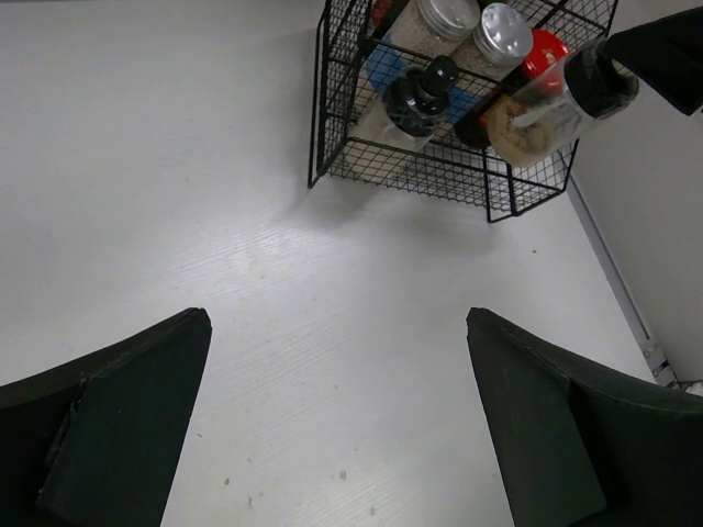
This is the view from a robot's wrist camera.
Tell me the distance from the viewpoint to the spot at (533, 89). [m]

0.370 meters.

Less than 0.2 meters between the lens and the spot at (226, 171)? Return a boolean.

False

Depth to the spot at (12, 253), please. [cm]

35.5 centimeters.

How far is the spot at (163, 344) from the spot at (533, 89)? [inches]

14.7 inches.

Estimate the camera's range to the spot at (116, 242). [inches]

15.2 inches.

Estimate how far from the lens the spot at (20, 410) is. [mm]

65 millimeters.

